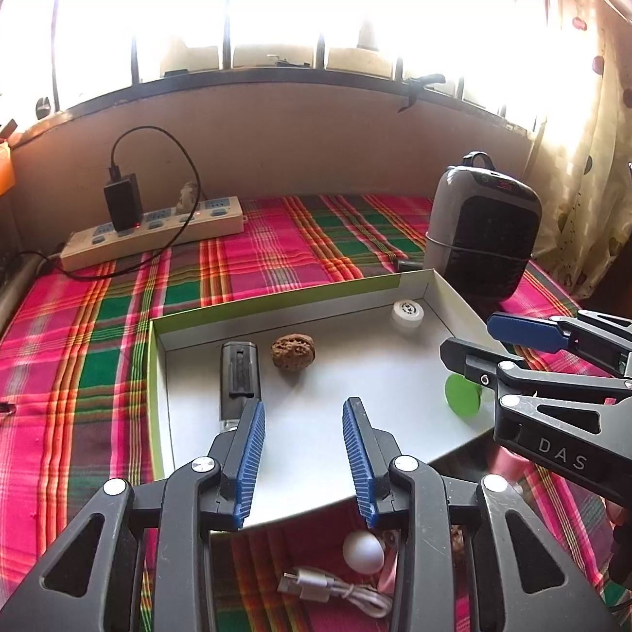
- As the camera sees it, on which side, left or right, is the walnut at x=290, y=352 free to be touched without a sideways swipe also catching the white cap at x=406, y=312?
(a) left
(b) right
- (a)
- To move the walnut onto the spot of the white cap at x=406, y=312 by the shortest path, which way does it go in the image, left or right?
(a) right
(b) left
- (a)
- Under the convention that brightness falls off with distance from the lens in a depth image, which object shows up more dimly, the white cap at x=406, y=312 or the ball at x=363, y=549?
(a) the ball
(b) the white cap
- (b)
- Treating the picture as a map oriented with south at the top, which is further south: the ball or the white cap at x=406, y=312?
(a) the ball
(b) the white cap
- (b)
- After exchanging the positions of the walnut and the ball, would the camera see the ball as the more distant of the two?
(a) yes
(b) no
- (a)
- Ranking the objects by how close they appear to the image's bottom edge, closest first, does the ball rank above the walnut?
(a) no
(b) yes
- (b)
